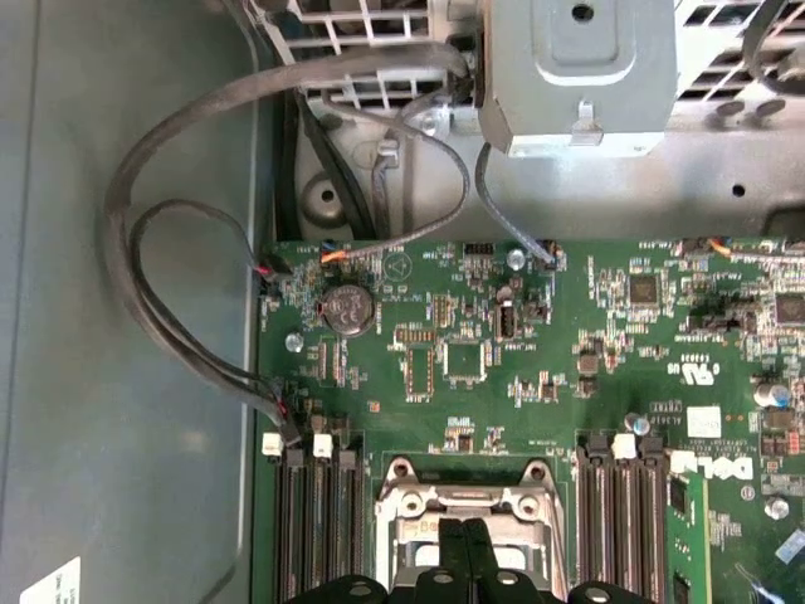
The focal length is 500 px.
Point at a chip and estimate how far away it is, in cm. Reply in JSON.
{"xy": [789, 305], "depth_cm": 20.1}
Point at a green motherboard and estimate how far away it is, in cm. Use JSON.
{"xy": [635, 365], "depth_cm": 20.4}
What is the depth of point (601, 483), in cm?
19.7
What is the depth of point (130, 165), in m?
0.121
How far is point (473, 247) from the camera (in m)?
0.208
